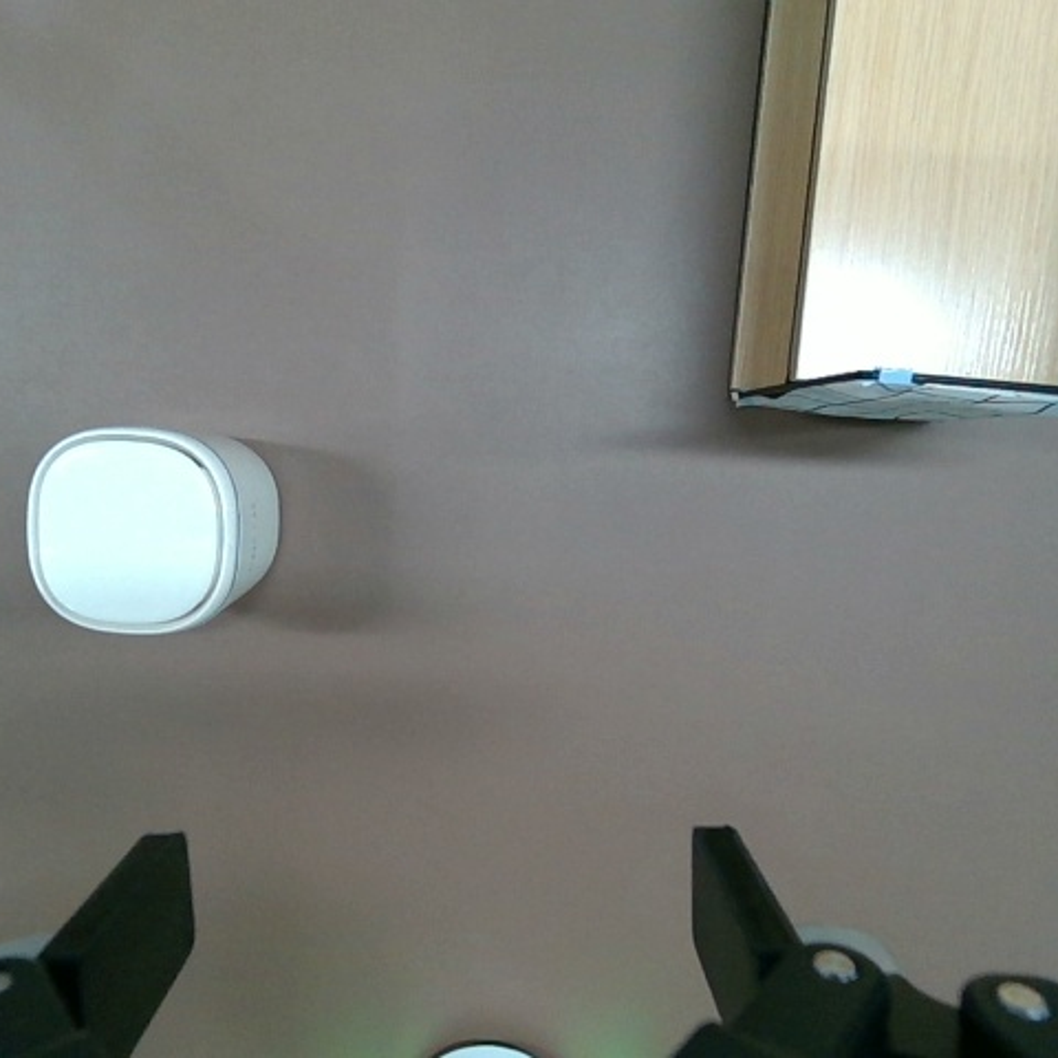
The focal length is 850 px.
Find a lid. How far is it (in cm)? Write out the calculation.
Location: (124, 508)
Edge pixels: (28, 523), (222, 539)
Size in pixels = sqrt((222 - 28)**2 + (539 - 523)**2) = 195 px
True size ~ 12.2 cm
Distance from the camera = focal length * true size / size in pixels = 850 * 12.2 / 195 = 53.2 cm
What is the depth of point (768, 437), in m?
0.647
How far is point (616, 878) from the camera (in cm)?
68.6
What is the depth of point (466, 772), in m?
0.679
